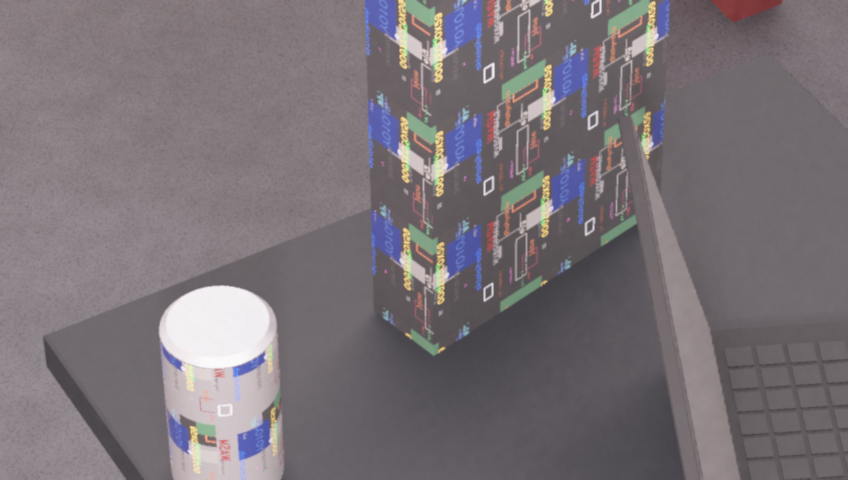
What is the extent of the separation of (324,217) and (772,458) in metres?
1.59

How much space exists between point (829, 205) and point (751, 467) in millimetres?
251

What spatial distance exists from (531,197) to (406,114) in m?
0.13

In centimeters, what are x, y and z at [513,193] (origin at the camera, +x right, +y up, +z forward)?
(5.4, 2.8, 204.1)

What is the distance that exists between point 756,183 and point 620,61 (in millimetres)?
180

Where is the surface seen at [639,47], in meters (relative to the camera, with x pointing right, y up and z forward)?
(0.130, 0.116, 2.056)

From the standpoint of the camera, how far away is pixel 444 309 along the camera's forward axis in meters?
2.05

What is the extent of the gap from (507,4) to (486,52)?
0.03 m

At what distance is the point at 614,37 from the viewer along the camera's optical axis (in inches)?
79.98

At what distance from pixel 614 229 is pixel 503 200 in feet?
0.42

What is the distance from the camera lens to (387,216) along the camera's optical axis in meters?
2.03

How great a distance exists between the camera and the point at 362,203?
3555mm

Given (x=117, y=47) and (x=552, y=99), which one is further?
(x=117, y=47)

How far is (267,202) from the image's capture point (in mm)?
3557

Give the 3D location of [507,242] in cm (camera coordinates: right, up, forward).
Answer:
(5.0, -0.2, 206.4)

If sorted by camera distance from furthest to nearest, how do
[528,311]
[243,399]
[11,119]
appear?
1. [11,119]
2. [528,311]
3. [243,399]

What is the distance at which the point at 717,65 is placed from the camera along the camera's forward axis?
146.21 inches

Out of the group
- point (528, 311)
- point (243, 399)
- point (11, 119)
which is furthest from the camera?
point (11, 119)

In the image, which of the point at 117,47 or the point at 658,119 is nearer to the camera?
the point at 658,119

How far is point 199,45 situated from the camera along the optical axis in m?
3.75

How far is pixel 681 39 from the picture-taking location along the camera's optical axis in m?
3.75

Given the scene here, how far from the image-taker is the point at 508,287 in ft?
6.86
